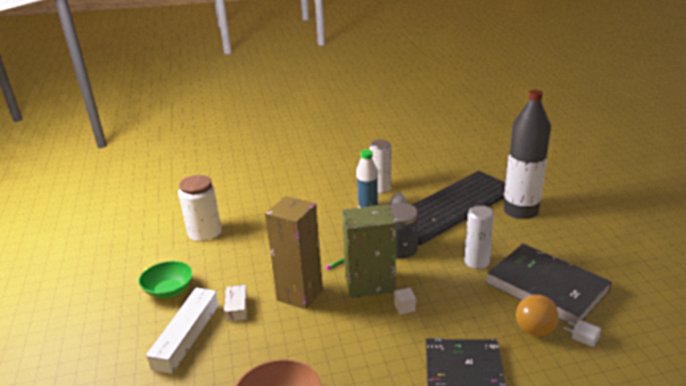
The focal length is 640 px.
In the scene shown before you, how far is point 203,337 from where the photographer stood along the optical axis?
48.56 inches

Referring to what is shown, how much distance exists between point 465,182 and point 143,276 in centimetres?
81.4

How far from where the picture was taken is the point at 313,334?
1222 mm

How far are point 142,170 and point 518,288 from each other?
3.563 ft

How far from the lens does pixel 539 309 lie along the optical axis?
1.146 metres

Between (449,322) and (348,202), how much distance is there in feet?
1.650

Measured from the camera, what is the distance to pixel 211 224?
149.4 centimetres

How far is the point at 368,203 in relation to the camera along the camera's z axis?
5.128 feet

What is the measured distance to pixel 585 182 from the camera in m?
1.667

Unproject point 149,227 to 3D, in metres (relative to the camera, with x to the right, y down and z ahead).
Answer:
(-0.456, 0.084, 1.573)

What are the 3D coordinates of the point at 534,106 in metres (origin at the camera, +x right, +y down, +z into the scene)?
(0.427, -0.192, 1.407)

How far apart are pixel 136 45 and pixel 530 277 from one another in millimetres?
2065

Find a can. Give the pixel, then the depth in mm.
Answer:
(382,163), 1612 mm

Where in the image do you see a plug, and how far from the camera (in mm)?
(585,333), 1146 mm

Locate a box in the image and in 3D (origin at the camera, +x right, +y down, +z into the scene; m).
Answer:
[295, 251], at (-0.088, 0.111, 1.216)

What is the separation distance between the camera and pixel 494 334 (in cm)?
119.2

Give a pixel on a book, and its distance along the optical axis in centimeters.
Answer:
(551,281), 127.8 centimeters

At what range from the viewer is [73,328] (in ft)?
4.191
